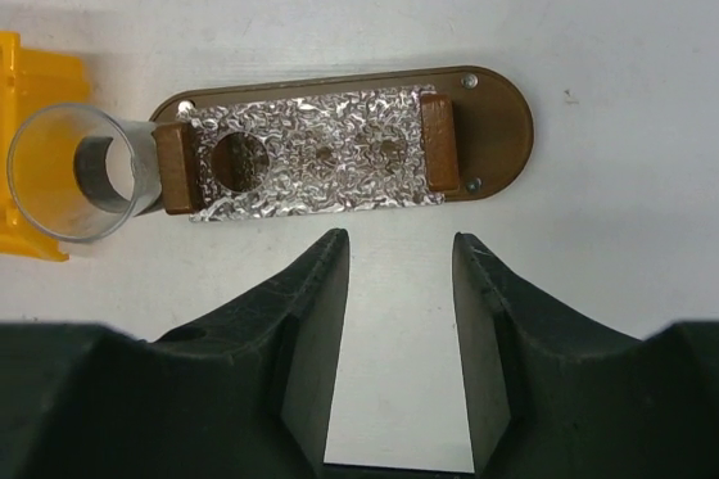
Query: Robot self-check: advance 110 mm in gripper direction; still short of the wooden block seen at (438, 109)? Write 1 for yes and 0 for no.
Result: 1
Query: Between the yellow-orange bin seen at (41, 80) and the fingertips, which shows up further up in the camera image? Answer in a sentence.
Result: In the camera image, the yellow-orange bin seen at (41, 80) appears further up.
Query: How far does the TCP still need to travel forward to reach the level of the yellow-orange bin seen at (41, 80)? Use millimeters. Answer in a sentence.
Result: Along the tool axis, the yellow-orange bin seen at (41, 80) sits beyond the tool tip by 213 mm.
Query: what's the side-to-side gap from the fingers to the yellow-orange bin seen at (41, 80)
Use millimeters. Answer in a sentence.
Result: The lateral move that lines the hand up with the yellow-orange bin seen at (41, 80) is 270 mm to the left.
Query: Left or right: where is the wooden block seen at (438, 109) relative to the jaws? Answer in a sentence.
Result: The wooden block seen at (438, 109) lies to the gripper's right.
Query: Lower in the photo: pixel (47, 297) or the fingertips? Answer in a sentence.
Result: In the photo, pixel (47, 297) appears lower than the fingertips.
